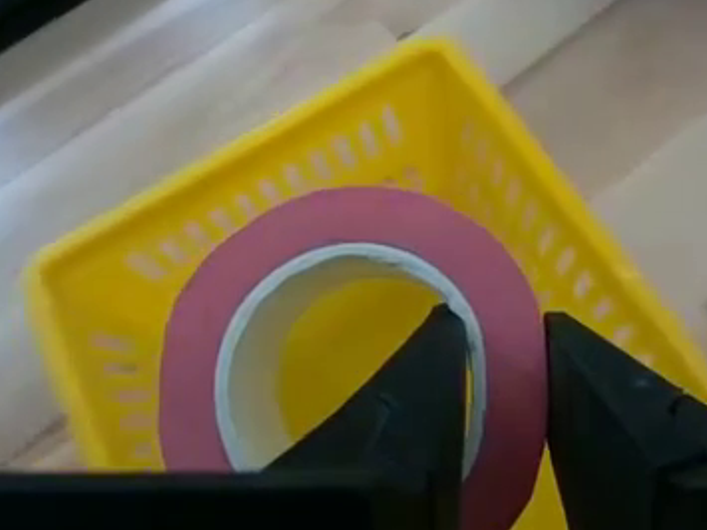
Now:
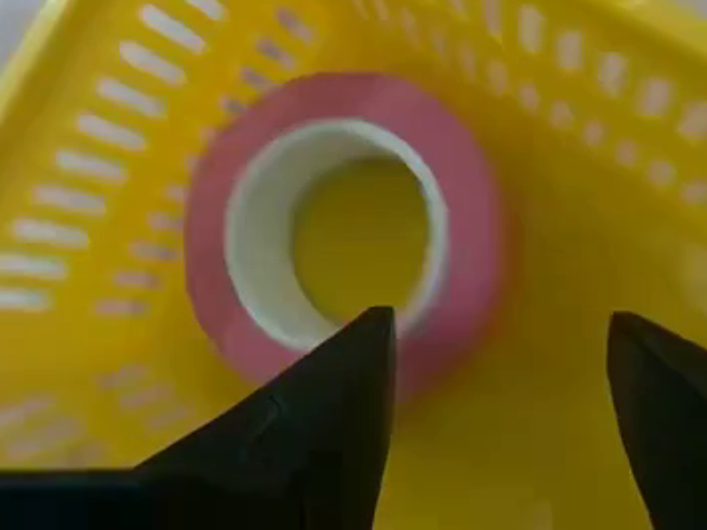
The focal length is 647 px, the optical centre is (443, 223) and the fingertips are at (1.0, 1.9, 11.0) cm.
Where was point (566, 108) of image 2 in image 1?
[549, 294]
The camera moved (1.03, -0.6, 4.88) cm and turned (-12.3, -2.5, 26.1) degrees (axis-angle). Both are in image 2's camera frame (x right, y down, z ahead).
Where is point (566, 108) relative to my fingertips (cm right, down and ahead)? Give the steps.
Same point in image 1: (549, 294)
Lens distortion: too large to triangulate
Estimated depth ≈ 11.9 cm
Right of the camera = (x − centre x) × depth ÷ focal length = (566 − 443) × 11.9 ÷ 647 = 2.3 cm
Down from the camera = (y − centre y) × depth ÷ focal length = (108 − 223) × 11.9 ÷ 647 = -2.1 cm
Offset = (right, down, depth) − fingertips = (2.3, -2.1, 11.9) − (1.0, 1.9, 11.0) = (1.3, -4.0, 0.9) cm
Between the fingers? no
